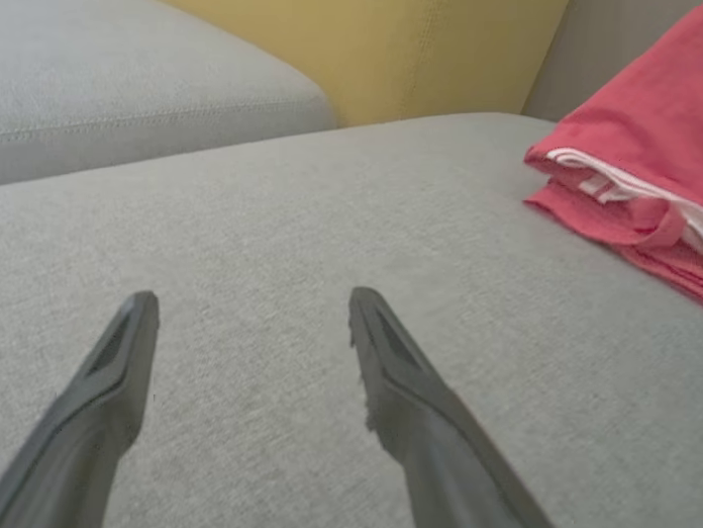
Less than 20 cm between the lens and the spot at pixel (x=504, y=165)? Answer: no
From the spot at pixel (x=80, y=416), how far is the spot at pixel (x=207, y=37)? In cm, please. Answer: roughly 75.0 cm
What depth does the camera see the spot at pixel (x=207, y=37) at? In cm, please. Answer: roughly 70.3 cm
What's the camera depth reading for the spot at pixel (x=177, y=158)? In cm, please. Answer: roughly 34.4 cm
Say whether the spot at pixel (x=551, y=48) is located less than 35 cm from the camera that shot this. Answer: no
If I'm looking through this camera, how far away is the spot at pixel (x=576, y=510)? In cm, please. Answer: roughly 16.7 cm
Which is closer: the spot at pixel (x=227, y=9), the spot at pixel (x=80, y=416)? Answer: the spot at pixel (x=80, y=416)
